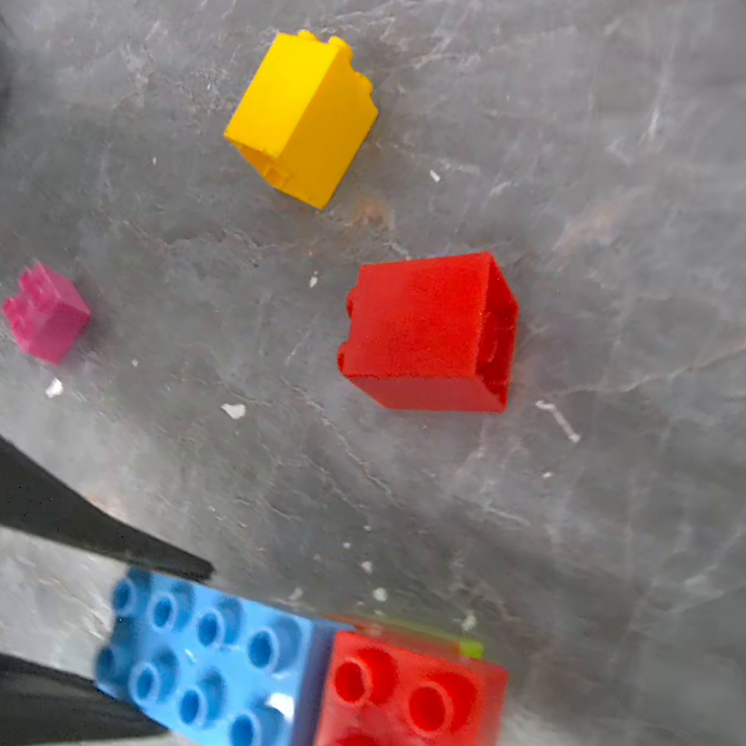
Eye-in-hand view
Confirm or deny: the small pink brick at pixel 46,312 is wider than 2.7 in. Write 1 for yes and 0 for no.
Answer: 0
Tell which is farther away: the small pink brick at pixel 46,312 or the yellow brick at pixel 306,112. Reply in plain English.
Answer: Between the small pink brick at pixel 46,312 and the yellow brick at pixel 306,112, the object deeper in the scene is the small pink brick.
